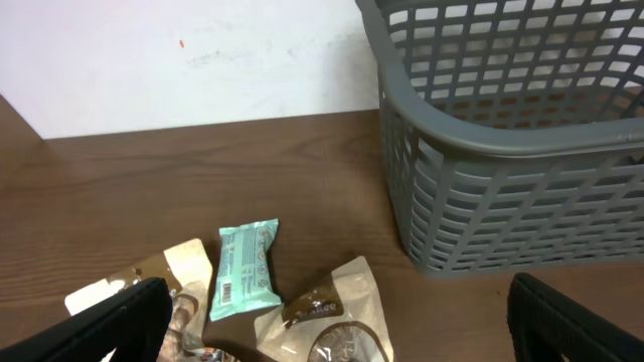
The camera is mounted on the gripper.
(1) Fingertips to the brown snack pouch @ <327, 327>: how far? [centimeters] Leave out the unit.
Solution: 27.7
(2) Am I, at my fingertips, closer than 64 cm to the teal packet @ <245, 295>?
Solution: Yes.
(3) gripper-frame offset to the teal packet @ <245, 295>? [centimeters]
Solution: left: 9.4; down: 22.2; forward: 22.0
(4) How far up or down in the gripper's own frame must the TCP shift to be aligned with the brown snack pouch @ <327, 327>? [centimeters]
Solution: down: 21.8
